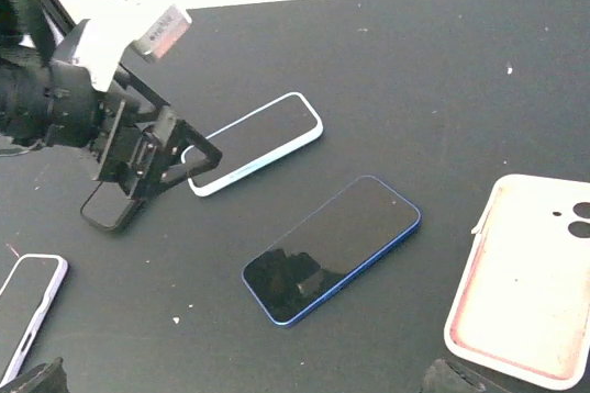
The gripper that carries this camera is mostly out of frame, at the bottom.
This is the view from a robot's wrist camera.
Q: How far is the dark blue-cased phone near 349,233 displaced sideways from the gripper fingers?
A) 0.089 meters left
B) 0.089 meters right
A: B
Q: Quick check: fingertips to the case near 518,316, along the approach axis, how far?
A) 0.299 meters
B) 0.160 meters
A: B
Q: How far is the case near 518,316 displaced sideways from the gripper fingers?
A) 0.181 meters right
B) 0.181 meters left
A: A
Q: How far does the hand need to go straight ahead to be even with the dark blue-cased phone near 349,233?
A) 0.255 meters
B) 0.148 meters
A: A
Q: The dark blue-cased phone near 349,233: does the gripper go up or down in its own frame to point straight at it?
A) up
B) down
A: B
